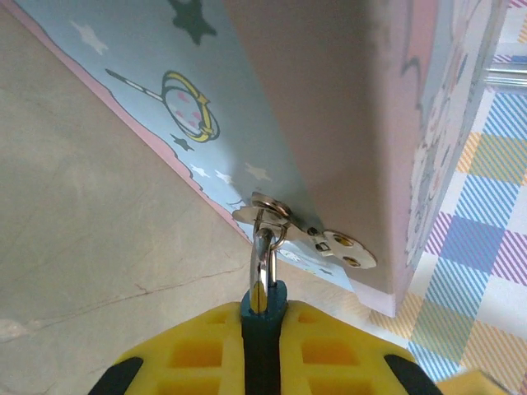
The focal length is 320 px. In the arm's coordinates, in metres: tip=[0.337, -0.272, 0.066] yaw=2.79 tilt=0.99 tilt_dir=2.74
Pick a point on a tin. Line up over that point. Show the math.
Tin: at (329, 99)
Going straight down, the gripper lands at: (154, 265)
Offset right in the image ≈ -0.016 m (measured in the arm's xy plane; from this camera angle, the point appears right of the landing spot)
Offset up in the image ≈ 0.068 m
Image right, in the arm's axes = (cos(yaw), sin(yaw)) = (cos(2.79), sin(2.79)) = (-0.939, 0.344)
Image up, in the arm's axes = (-sin(yaw), cos(yaw)) = (-0.344, -0.939)
Move = offset right × image right + offset up × image up = -0.016 × (-0.939, 0.344) + 0.068 × (-0.344, -0.939) = (-0.008, -0.069) m
Goal = tip + move = (0.337, -0.272) + (-0.008, -0.069) = (0.329, -0.341) m
Distance to move = √((-0.008)² + (-0.069)²) = 0.069 m
Already lined up (within 0.02 m)? 0.069 ≥ 0.02, so no
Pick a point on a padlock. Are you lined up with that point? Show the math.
Padlock: at (274, 295)
Going straight down, the gripper lands at: (154, 265)
Offset right in the image ≈ -0.003 m
Offset up in the image ≈ 0.017 m (measured in the arm's xy plane; from this camera angle, the point appears below the landing spot)
Image right, in the arm's axes = (cos(yaw), sin(yaw)) = (cos(2.79), sin(2.79)) = (-0.939, 0.344)
Image up, in the arm's axes = (-sin(yaw), cos(yaw)) = (-0.344, -0.939)
Move = offset right × image right + offset up × image up = -0.003 × (-0.939, 0.344) + 0.017 × (-0.344, -0.939) = (-0.003, -0.017) m
Goal = tip + move = (0.337, -0.272) + (-0.003, -0.017) = (0.334, -0.289) m
Distance to move = √((-0.003)² + (-0.017)²) = 0.017 m
Lined up (within 0.02 m)? 0.017 < 0.02, so yes
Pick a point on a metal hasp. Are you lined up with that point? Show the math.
Metal hasp: at (280, 216)
Going straight down, the gripper lands at: (154, 265)
Offset right in the image ≈ 0.005 m
Offset up in the image ≈ 0.034 m
Image right, in the arm's axes = (cos(yaw), sin(yaw)) = (cos(2.79), sin(2.79)) = (-0.939, 0.344)
Image up, in the arm's axes = (-sin(yaw), cos(yaw)) = (-0.344, -0.939)
Move = offset right × image right + offset up × image up = 0.005 × (-0.939, 0.344) + 0.034 × (-0.344, -0.939) = (-0.016, -0.030) m
Goal = tip + move = (0.337, -0.272) + (-0.016, -0.030) = (0.321, -0.302) m
Distance to move = √((-0.016)² + (-0.030)²) = 0.034 m
Lined up (within 0.02 m)? 0.034 ≥ 0.02, so no
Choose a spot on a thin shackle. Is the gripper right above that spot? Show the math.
Thin shackle: at (262, 247)
Going straight down, the gripper lands at: (154, 265)
Offset right in the image ≈ -0.001 m
Offset up in the image ≈ 0.028 m
Image right, in the arm's axes = (cos(yaw), sin(yaw)) = (cos(2.79), sin(2.79)) = (-0.939, 0.344)
Image up, in the arm's axes = (-sin(yaw), cos(yaw)) = (-0.344, -0.939)
Move = offset right × image right + offset up × image up = -0.001 × (-0.939, 0.344) + 0.028 × (-0.344, -0.939) = (-0.009, -0.027) m
Goal = tip + move = (0.337, -0.272) + (-0.009, -0.027) = (0.328, -0.299) m
Distance to move = √((-0.009)² + (-0.027)²) = 0.028 m
Lined up (within 0.02 m)? 0.028 ≥ 0.02, so no
